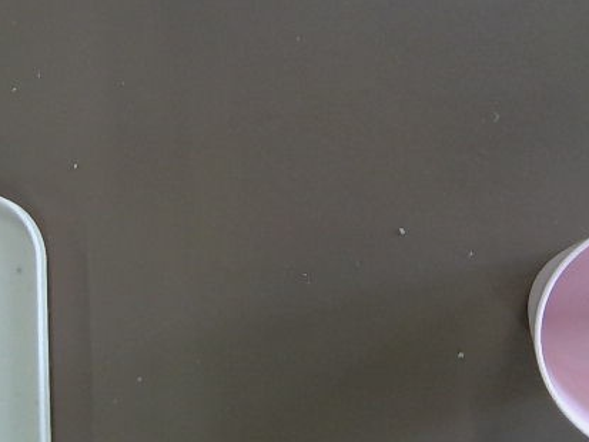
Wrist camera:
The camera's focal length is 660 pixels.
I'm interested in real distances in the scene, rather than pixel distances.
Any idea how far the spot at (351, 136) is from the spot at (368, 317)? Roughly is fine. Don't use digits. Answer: eight centimetres
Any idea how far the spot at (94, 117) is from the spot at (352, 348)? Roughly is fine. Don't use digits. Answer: seventeen centimetres
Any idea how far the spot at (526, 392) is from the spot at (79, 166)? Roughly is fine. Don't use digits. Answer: twenty-four centimetres
